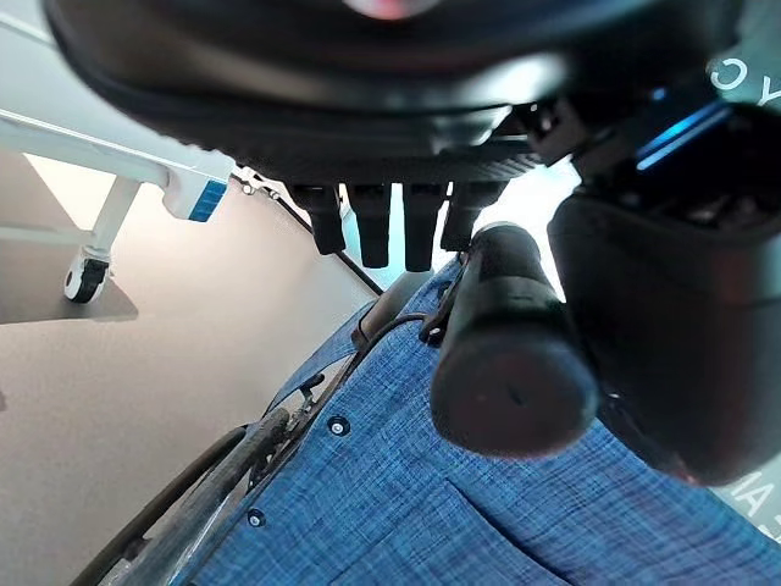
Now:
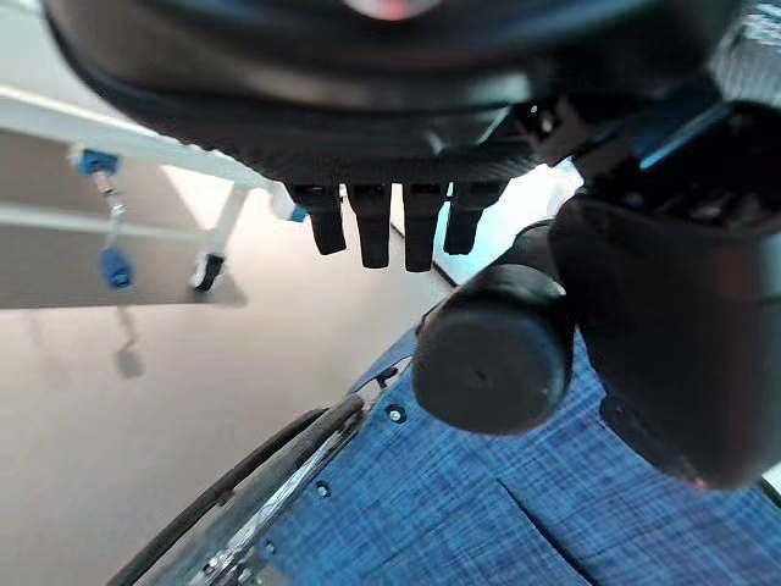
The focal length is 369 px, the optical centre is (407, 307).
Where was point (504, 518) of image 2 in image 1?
[454, 515]
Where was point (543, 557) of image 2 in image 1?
[492, 546]
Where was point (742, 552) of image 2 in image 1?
[662, 513]
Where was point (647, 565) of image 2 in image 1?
[584, 536]
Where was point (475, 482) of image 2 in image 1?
[424, 485]
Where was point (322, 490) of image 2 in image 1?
[255, 519]
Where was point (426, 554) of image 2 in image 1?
[375, 566]
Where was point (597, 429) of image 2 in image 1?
hidden
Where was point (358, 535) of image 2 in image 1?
[299, 560]
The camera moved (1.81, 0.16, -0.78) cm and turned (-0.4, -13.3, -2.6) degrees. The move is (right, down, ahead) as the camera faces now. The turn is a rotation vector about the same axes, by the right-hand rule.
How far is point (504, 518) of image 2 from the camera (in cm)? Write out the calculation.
In image 1: (454, 515)
Lens distortion: small
Corrected for the turn = (454, 515) rotated by (0.4, 13.3, 2.6) degrees = (535, 527)
Parallax in x = 535 − 504 = 31 px
Pixels from centre = 535 − 407 = 128 px
Depth = (focal length × move right − pixels from centre × move ahead) ÷ parallax = (369 × 1.81 − 128 × (-0.78)) ÷ 31 = (667.89 − (-99.84)) ÷ 31 = 767.73 ÷ 31 = 24.8 cm
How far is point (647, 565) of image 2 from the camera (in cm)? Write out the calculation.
In image 1: (584, 536)
Lens distortion: small
Corrected for the turn = (584, 536) rotated by (0.4, 13.3, 2.6) degrees = (691, 578)
Parallax in x = 691 − 647 = 44 px
Pixels from centre = 691 − 407 = 284 px
Depth = (focal length × move right − pixels from centre × move ahead) ÷ parallax = (369 × 1.81 − 284 × (-0.78)) ÷ 44 = (667.89 − (-221.52)) ÷ 44 = 889.41 ÷ 44 = 20.2 cm
